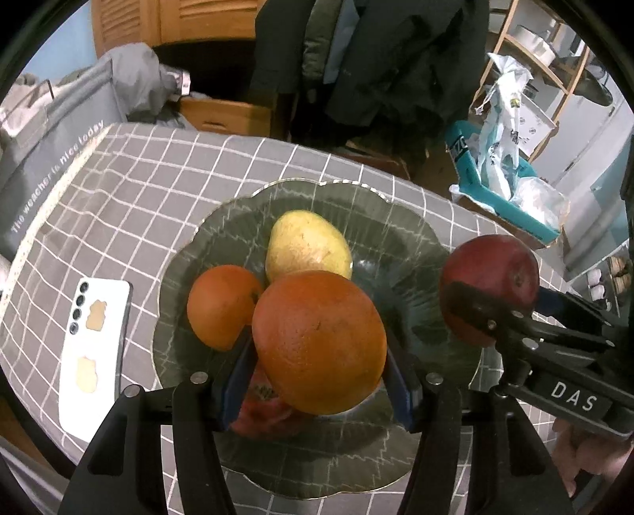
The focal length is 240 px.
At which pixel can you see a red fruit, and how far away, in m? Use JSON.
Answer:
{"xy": [262, 412], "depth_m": 0.112}

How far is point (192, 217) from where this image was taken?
222 mm

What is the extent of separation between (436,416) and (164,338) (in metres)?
0.159

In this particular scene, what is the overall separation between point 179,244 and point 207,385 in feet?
0.601

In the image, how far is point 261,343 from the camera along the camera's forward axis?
0.085 metres

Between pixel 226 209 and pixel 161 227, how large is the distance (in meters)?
0.093

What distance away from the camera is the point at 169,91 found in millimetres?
431

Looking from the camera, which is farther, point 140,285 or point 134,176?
point 134,176

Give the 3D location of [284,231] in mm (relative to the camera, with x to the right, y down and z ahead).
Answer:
(-21, -24, 161)

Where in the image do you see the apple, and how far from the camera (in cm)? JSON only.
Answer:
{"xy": [489, 285], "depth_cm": 10.4}

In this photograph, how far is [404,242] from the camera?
0.690 feet

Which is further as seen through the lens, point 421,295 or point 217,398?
point 421,295

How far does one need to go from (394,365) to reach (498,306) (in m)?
0.060

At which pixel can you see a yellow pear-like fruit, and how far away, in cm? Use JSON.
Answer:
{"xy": [307, 246], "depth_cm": 15.5}

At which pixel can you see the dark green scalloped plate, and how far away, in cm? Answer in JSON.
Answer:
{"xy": [408, 246], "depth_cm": 20.9}

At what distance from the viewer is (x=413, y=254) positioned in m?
0.208

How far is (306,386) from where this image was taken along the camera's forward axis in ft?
0.252

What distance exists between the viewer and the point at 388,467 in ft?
0.475

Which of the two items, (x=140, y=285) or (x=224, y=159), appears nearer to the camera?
(x=140, y=285)

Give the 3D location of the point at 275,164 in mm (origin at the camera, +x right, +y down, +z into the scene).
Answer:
(-44, -112, 247)

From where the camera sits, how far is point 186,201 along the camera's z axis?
22.6 centimetres

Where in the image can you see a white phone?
[93,353]
